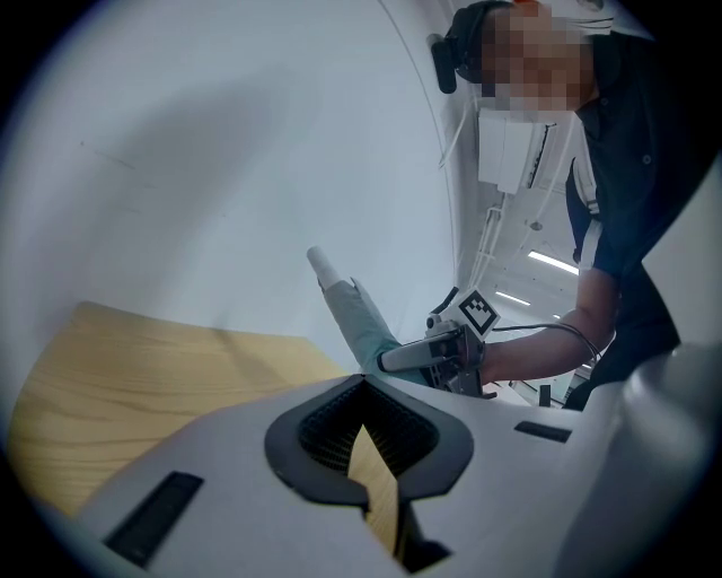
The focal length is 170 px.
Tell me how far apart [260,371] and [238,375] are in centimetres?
4.7

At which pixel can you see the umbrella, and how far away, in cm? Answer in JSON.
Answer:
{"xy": [359, 314], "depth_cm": 21.8}

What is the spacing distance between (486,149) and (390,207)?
1633 mm

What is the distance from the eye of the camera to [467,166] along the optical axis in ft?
6.054

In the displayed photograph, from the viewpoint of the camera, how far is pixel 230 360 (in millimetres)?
266

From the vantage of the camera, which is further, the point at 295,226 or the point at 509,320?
the point at 509,320

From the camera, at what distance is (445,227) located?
62.68 inches

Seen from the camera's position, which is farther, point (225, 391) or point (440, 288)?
point (440, 288)

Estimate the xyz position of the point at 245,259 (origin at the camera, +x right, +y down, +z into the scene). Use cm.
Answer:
(-26.9, -6.9, 34.6)

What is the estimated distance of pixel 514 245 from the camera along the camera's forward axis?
133.24 inches

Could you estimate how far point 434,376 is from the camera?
8.21 inches

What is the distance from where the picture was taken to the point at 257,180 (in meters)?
0.302

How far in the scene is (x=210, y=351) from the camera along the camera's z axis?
0.826 ft

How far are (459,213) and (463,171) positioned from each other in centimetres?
58.0

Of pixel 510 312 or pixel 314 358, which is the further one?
pixel 510 312

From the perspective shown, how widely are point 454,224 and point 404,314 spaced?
4.462 feet

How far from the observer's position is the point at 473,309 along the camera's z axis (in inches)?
8.44

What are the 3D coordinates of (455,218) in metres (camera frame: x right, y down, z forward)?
(1.139, -0.866, 1.847)
